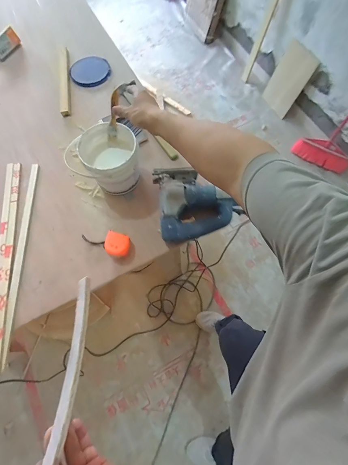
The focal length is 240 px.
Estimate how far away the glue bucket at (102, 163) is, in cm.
70.7
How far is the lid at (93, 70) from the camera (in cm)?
93.8
